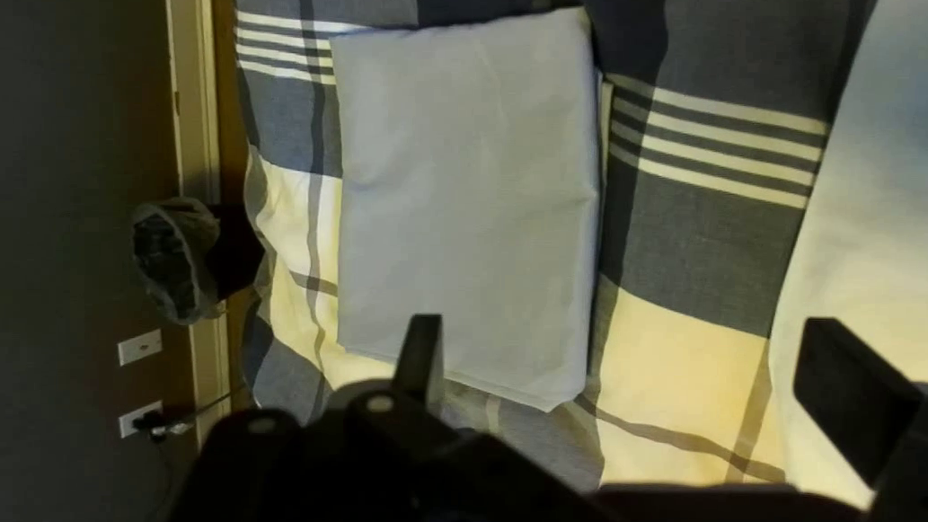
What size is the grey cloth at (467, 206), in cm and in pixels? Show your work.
True size ≈ 20.1 cm
Endpoints: (463, 26), (472, 385)
Size in pixels = √((472 − 463)² + (385 − 26)²) = 359 px
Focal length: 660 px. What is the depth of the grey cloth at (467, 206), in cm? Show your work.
Distance from the camera = focal length × true size ÷ size in pixels = 660 × 20.1 ÷ 359 = 37.0 cm
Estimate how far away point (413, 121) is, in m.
0.382
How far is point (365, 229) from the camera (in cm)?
42.1
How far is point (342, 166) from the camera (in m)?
0.426
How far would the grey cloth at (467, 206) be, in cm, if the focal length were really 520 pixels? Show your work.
Distance from the camera = focal length × true size ÷ size in pixels = 520 × 20.1 ÷ 359 = 29.1 cm
